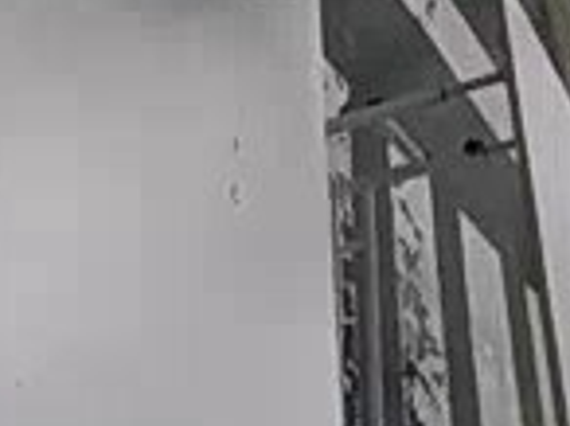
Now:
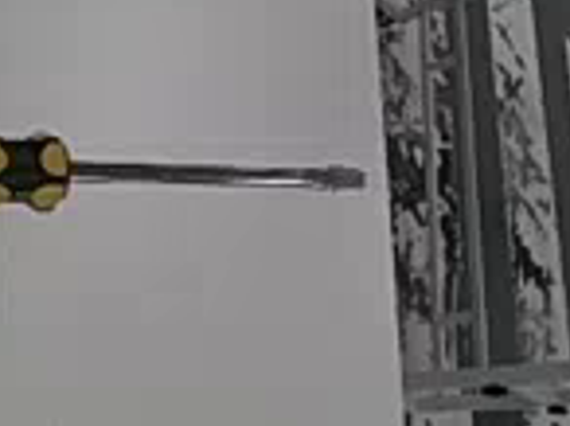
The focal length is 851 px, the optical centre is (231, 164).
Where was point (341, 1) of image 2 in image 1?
[308, 299]
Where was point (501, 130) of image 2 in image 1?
[400, 303]
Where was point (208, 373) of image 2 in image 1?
out of view
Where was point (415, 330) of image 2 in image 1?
out of view
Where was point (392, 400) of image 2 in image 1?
out of view
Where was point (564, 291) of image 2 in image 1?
out of view
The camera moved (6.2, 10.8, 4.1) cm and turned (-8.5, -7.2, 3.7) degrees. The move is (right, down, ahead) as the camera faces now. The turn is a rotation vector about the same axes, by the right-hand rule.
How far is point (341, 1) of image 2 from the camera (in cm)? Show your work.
Same point in image 1: (308, 299)
Lens distortion: small
Without the rotation = (308, 299) rotated by (8.5, 7.2, -3.7) degrees = (421, 164)
Parallax in y = 164 − 1 = 163 px
Pixels from centre = 164 − 164 = 0 px
Depth = (focal length × move down − pixels from centre × move ahead) ÷ parallax = (851 × 10.8 − 0 × 4.1) ÷ 163 = (9190.8 − 0) ÷ 163 = 9190.8 ÷ 163 = 56.4 cm
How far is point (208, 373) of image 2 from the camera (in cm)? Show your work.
Same point in image 1: out of view, so can't triangulate
Estimated depth ≈ 39.3 cm
